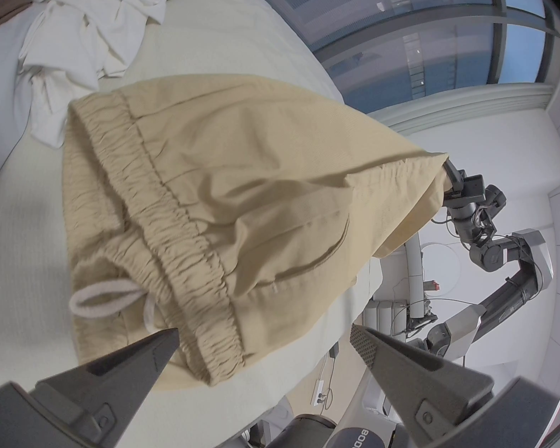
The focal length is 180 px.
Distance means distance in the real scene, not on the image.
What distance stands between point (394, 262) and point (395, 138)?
2.521 m

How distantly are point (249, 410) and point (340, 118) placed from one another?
1.069ft

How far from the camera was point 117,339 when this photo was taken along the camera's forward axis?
79mm

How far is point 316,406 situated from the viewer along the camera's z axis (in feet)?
3.330

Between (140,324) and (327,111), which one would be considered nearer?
(140,324)

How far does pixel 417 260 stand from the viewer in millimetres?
1987

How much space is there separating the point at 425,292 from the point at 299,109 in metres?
2.819

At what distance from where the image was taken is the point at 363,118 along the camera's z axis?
182mm

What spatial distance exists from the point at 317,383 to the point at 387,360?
153.8 centimetres

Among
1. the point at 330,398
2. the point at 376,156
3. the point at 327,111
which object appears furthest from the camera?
the point at 330,398

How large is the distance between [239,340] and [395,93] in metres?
2.044

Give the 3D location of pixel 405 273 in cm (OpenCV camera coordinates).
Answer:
(164.3, 61.5, 212.4)

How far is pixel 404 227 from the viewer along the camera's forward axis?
0.962 feet

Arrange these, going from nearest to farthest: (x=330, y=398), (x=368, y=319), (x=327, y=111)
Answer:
(x=327, y=111), (x=330, y=398), (x=368, y=319)

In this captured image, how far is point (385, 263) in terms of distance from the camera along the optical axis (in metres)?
2.297

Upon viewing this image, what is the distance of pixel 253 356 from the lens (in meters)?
0.115

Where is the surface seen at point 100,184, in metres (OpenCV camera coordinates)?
(-0.117, -0.029, 0.089)

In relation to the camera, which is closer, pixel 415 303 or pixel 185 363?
pixel 185 363

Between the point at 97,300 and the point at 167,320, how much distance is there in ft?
0.157

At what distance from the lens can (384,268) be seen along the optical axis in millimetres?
2289

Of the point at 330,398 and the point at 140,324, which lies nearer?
the point at 140,324

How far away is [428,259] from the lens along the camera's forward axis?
6.343ft

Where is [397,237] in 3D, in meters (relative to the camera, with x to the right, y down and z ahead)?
(0.213, 0.021, 0.309)
